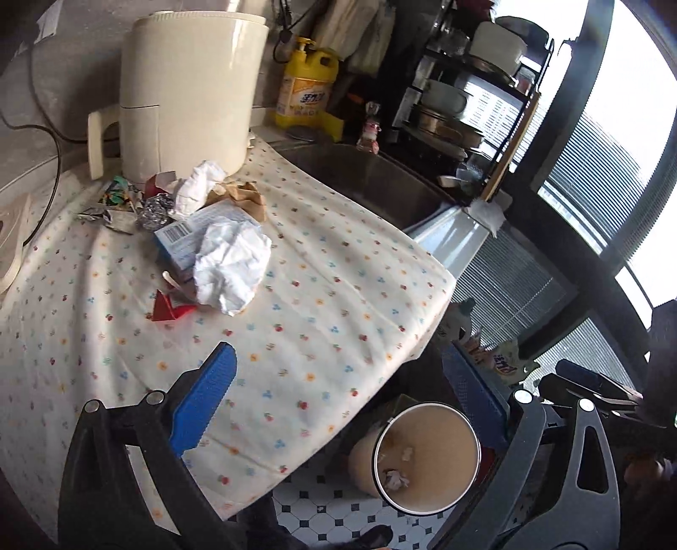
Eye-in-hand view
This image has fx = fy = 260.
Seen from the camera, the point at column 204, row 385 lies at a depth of 7.5 cm.
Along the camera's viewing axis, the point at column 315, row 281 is 27.4 cm out.
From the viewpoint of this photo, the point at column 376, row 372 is 22.2 cm away.
